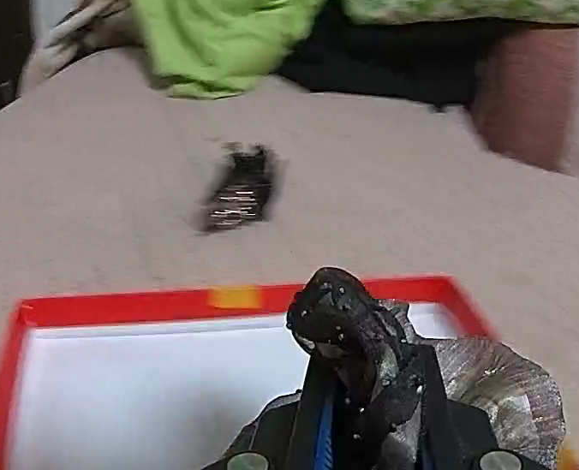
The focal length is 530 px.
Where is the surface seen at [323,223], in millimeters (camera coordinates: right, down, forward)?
(27, -9, 417)

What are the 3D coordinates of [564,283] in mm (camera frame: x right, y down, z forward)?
(217, 40, 379)

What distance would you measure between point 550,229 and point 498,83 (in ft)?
0.776

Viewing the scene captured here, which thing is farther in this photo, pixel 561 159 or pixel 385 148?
pixel 561 159

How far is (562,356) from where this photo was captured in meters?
0.314

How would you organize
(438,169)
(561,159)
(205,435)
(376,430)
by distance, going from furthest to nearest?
(561,159) > (438,169) > (205,435) > (376,430)

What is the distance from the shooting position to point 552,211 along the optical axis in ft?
1.560

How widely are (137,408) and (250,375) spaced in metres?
0.064

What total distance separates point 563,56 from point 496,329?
1.281ft

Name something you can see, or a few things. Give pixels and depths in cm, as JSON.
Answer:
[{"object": "dark hair clip", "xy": [241, 189], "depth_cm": 39.0}, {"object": "red-rimmed white box", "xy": [104, 392], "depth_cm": 25.9}]

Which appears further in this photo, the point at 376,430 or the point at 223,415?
the point at 223,415

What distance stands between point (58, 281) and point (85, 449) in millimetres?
138

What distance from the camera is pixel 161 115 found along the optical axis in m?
0.533

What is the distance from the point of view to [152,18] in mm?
571

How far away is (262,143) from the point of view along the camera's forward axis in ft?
1.670

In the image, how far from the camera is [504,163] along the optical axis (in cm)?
55.3

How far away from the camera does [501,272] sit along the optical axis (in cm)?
38.6

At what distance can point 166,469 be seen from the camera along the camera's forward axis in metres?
0.225
